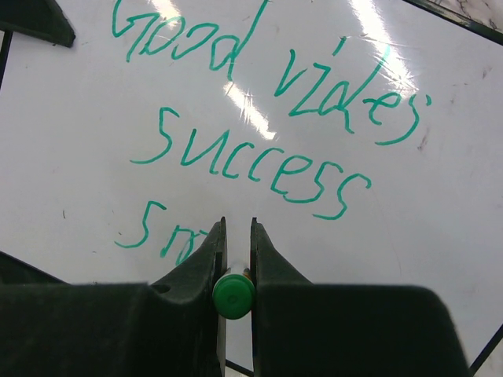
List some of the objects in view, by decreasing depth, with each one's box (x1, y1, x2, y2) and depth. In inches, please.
black plastic part: [0, 251, 64, 286]; 12.1 in
black plastic part: [251, 219, 471, 377]; 1.3 in

